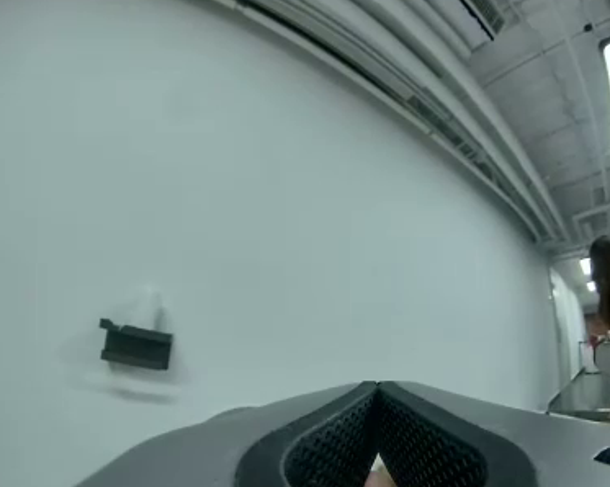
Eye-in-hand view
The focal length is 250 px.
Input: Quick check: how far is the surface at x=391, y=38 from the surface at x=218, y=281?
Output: 1410 millimetres
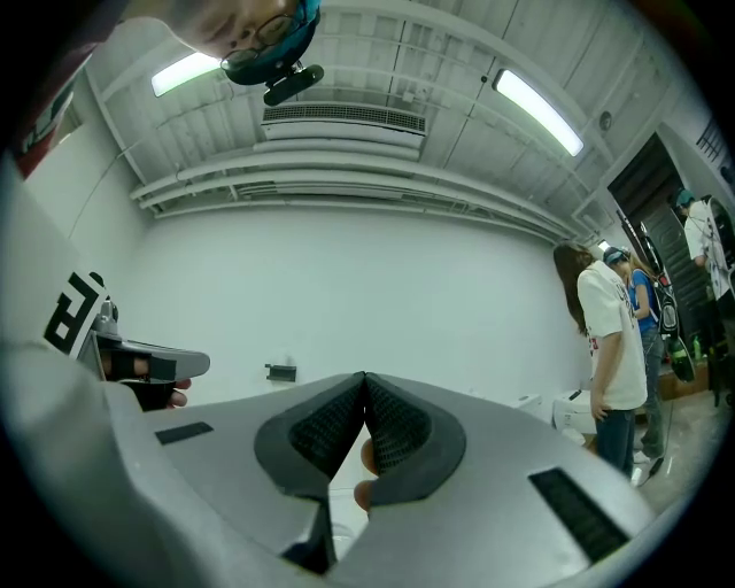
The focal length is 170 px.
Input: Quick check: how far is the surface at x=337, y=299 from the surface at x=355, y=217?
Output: 886 millimetres
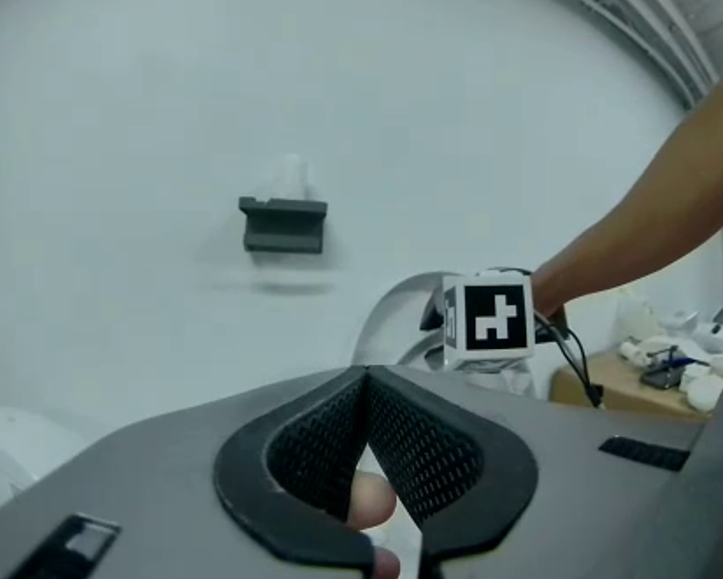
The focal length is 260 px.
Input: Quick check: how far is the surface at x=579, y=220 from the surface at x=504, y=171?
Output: 383 millimetres
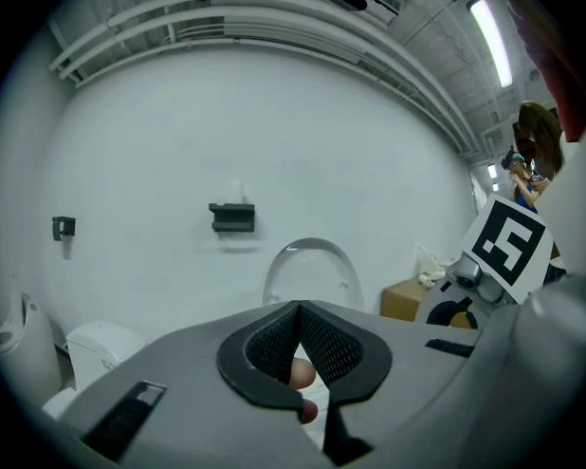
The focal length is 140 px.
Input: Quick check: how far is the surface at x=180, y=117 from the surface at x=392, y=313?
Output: 1584 millimetres
